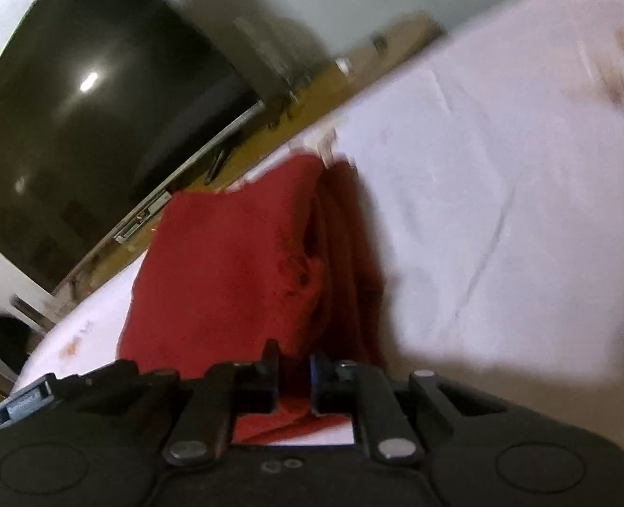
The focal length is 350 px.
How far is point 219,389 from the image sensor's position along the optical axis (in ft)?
0.264

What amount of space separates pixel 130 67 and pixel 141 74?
0.119 feet

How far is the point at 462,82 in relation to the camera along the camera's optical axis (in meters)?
0.320

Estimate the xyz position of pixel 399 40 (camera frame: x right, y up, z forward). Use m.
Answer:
(0.242, 0.586, 0.833)

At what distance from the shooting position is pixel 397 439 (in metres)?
0.060

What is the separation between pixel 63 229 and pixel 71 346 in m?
0.724

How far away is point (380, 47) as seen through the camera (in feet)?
2.875

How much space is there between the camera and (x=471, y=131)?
25.8 cm

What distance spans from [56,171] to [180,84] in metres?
0.514

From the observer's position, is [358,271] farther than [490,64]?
No

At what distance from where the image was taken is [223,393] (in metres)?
0.078

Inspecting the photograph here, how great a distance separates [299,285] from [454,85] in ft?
0.962

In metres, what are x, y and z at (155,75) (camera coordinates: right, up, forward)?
(-0.402, 0.469, 0.781)

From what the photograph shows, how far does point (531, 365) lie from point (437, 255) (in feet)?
0.292

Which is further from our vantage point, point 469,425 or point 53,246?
point 53,246

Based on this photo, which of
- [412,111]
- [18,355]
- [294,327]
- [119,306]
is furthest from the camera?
[18,355]

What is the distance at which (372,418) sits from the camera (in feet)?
0.227

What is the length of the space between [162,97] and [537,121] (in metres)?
0.887

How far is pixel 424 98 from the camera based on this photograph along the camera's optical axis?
343mm

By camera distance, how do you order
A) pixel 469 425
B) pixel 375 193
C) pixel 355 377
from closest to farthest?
pixel 469 425
pixel 355 377
pixel 375 193

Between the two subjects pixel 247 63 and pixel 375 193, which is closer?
pixel 375 193

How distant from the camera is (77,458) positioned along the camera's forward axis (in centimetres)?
4.5

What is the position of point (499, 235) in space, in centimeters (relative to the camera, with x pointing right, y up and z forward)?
(10.6, 1.1, 18.1)
